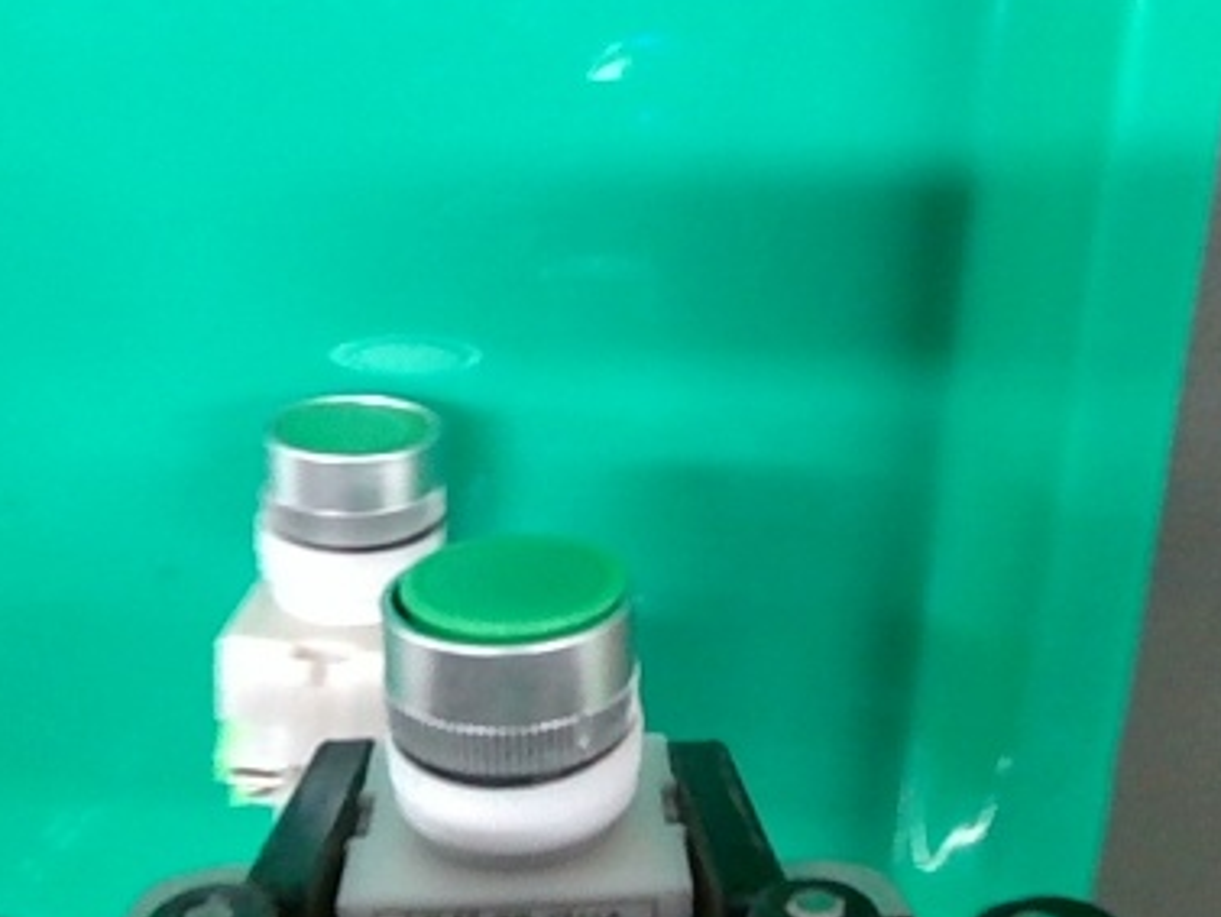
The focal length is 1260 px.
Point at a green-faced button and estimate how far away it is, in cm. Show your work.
Position in the image: (493, 588)
Endpoints: (396, 591), (626, 591)
Size in pixels = 626 - 396 = 230 px
Real size ~ 2.5 cm
Distance from the camera = focal length * real size / size in pixels = 1260 * 2.5 / 230 = 13.7 cm
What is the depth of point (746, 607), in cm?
21.6
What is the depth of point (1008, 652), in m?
0.189
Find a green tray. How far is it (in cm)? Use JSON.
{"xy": [639, 34], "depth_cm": 18.9}
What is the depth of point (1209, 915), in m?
0.231
